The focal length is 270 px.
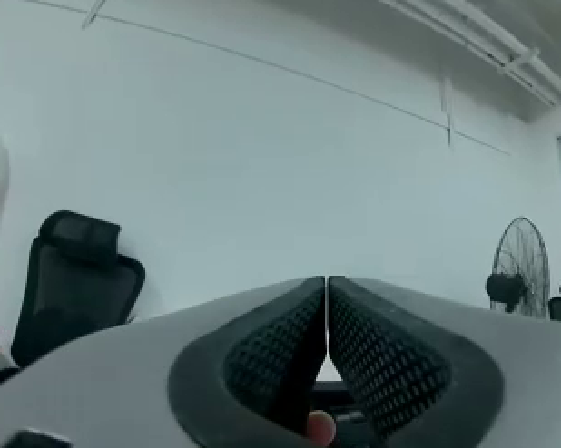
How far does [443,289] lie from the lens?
1879 millimetres

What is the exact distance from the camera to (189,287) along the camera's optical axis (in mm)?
1446

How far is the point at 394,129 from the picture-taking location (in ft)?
6.126

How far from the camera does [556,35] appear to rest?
1781 millimetres

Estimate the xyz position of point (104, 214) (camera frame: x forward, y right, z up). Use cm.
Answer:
(134.8, -90.4, 0.5)

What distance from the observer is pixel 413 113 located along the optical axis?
194.0 centimetres

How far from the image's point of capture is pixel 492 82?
237.6 centimetres

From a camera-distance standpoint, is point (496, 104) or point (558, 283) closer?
point (558, 283)

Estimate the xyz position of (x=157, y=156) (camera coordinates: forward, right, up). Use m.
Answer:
(1.425, -0.677, 0.334)

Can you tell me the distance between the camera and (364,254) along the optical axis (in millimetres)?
1719

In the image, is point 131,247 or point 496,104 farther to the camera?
point 496,104

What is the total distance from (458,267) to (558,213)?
162.7 centimetres

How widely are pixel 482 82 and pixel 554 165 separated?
1.316 m

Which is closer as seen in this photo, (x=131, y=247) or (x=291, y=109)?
(x=131, y=247)

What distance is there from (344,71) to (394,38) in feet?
2.682

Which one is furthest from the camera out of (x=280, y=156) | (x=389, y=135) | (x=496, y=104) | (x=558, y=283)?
(x=496, y=104)

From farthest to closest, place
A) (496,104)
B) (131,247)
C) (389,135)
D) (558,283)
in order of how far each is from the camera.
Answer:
(496,104) > (558,283) > (389,135) > (131,247)

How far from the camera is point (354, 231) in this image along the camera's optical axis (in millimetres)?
1715

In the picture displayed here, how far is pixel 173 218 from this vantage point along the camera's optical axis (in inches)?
56.73

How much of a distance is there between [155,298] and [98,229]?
43.6 centimetres

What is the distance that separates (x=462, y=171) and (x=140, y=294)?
2482 mm

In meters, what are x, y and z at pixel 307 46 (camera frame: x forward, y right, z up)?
(1.715, 0.173, 1.295)

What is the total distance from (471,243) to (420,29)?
7.245ft
